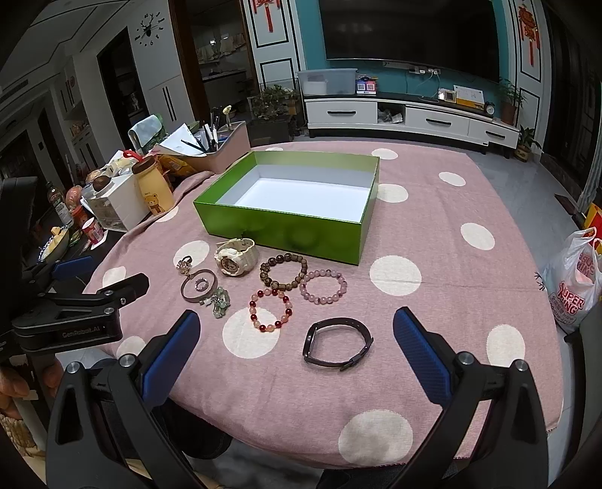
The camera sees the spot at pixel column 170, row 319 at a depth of 28.4 centimetres.
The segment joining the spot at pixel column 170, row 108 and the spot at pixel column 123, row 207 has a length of 271.8 centimetres.
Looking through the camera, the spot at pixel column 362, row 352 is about 21.4 centimetres away.
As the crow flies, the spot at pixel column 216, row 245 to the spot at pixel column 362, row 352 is 27.0 centimetres.
